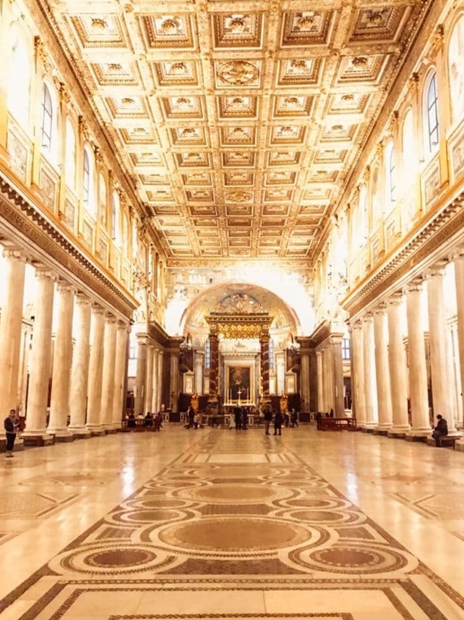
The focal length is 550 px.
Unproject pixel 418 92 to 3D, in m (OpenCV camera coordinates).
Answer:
(5.61, -6.52, 16.60)

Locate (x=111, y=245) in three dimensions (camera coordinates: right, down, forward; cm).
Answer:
(-496, -265, 2273)

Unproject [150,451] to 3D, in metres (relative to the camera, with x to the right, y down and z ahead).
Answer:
(-1.90, 3.31, 12.76)

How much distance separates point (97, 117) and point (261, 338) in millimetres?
20120

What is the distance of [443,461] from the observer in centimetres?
1061

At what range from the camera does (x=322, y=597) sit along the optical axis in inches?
119

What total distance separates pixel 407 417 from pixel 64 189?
13436 millimetres

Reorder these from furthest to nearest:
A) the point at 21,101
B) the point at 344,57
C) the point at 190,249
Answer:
the point at 190,249
the point at 344,57
the point at 21,101

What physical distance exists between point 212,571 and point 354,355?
21.7 meters

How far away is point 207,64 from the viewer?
1747 centimetres

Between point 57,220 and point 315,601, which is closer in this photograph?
point 315,601

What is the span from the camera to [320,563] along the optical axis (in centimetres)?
363

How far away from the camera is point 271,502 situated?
5.95 metres

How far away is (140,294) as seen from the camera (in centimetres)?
2929

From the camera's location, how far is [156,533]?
450 centimetres

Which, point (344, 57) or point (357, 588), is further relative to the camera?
point (344, 57)

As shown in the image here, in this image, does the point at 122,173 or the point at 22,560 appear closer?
the point at 22,560

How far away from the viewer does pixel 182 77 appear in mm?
18417

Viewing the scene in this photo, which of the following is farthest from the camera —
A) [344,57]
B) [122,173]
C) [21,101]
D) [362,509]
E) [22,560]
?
[122,173]

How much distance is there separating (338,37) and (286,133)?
640cm

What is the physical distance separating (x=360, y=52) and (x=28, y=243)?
1130 cm

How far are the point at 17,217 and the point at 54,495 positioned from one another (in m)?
8.59

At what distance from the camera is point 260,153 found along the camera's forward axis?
23787mm
